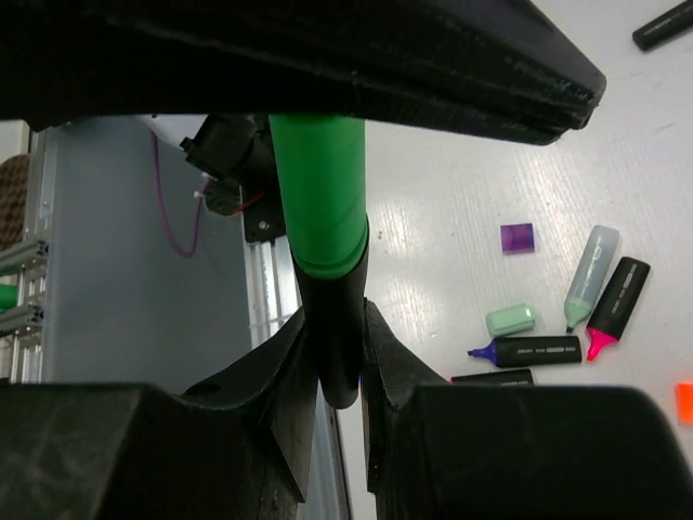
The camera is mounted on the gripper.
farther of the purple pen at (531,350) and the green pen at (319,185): the purple pen
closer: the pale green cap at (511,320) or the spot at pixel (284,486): the spot at pixel (284,486)
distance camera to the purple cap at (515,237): 418 millimetres
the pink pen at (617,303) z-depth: 368 millimetres
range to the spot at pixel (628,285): 369 millimetres
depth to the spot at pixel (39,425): 32 millimetres
